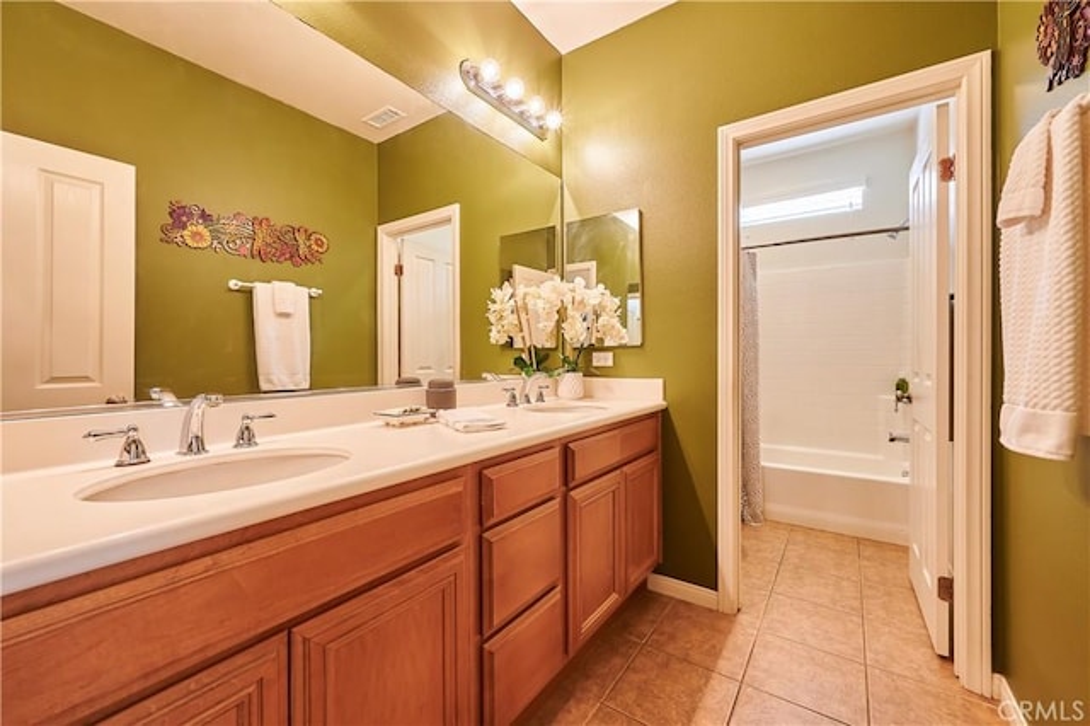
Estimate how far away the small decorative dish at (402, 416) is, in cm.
137.2
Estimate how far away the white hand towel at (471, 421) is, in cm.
129.5
